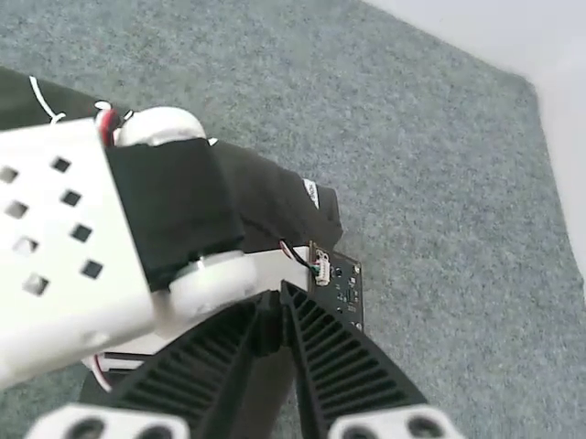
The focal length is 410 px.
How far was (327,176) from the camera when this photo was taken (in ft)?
1.293

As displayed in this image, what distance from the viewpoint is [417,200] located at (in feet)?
1.430

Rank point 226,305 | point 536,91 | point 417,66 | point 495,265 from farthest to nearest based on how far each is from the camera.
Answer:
point 536,91, point 417,66, point 495,265, point 226,305

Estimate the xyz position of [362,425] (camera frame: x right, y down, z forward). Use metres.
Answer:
(0.011, 0.036, 0.073)

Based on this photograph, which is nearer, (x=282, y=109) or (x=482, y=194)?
(x=282, y=109)

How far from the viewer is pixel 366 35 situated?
0.508 metres

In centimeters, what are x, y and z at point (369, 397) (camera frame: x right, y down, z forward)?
(1.3, 3.6, 8.3)

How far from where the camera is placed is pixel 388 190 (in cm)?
42.3

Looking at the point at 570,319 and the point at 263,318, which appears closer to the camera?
the point at 263,318

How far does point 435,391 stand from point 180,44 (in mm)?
382

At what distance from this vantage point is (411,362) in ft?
1.166

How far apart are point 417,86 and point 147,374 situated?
50.2 centimetres

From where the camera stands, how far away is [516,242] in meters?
0.480

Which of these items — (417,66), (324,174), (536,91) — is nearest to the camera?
(324,174)

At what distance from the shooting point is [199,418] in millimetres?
78

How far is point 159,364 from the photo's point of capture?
90 mm

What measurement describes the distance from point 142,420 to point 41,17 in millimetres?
370

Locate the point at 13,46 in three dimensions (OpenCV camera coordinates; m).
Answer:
(-0.218, -0.131, 0.309)

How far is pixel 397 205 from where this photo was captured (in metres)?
0.420

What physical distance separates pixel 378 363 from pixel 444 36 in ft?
1.882

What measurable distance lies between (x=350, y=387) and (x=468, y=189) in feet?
1.436

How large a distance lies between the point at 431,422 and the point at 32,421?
9.68 inches

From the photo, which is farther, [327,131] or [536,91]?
[536,91]
